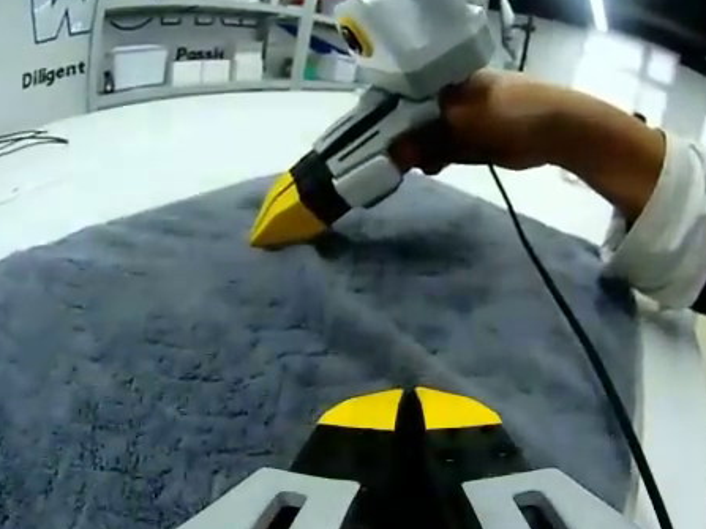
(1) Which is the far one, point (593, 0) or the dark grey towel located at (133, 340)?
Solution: point (593, 0)
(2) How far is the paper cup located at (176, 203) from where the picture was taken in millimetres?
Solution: Can't see any paper cup
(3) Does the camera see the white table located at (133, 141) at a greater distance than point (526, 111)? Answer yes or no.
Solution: Yes
